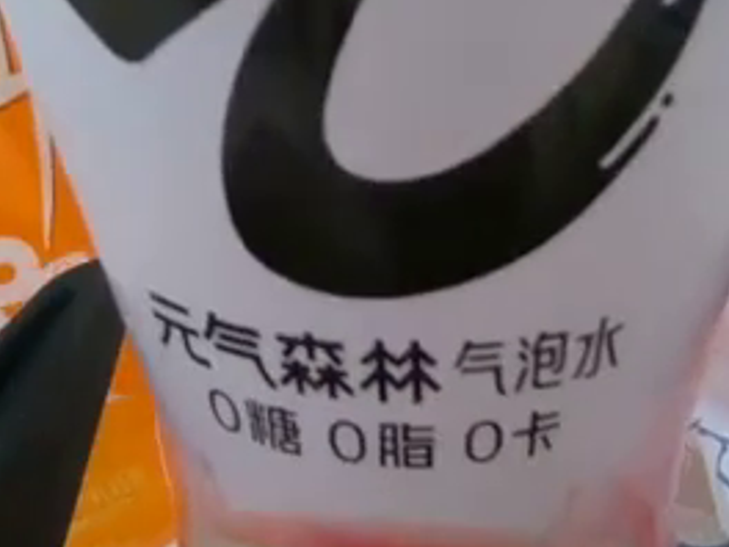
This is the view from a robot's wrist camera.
Question: Need depth of the white-and-pink bottle at [421, 236] from the camera.
Answer: About 5.7 cm.

Question: The surface at [454, 487] — depth?
Answer: About 7.1 cm.

Question: What's the distance from my viewpoint to the surface at [548, 341]?
Answer: About 6.3 cm.

Question: depth of the surface at [200, 343]
Answer: About 6.7 cm.

Question: Guess how far the surface at [586, 413] is from the lens.
Answer: About 6.9 cm.

